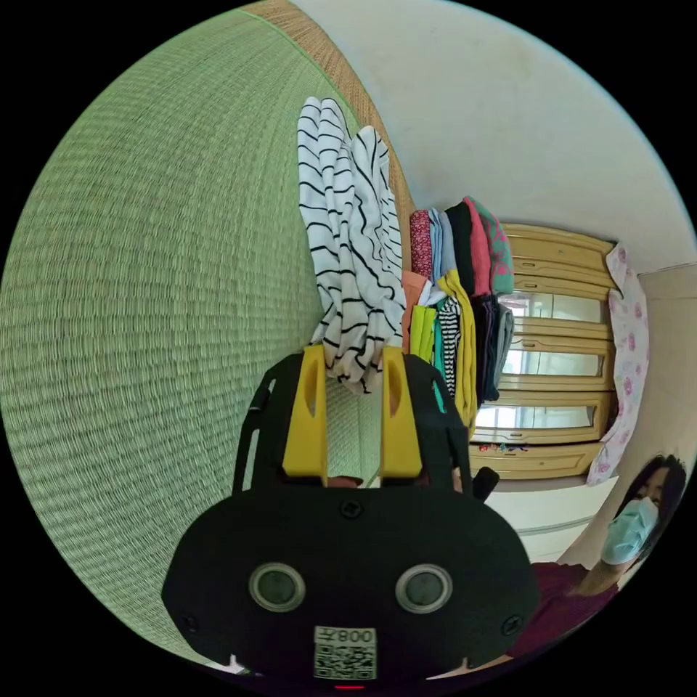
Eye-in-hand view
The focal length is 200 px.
Input: How far into the scene is pixel column 414, row 494, counting from the camera? A rough figure will do.
Output: Around 2in.
Input: How far back from the lens is pixel column 230, row 503? A rough figure will do.
Output: Around 2in.
Input: What's the depth to pixel column 441, row 511? A rough figure will do.
Output: Around 2in.
Input: How far is pixel column 427, row 494 from where the picture was taken? A rough figure will do.
Output: Around 2in.
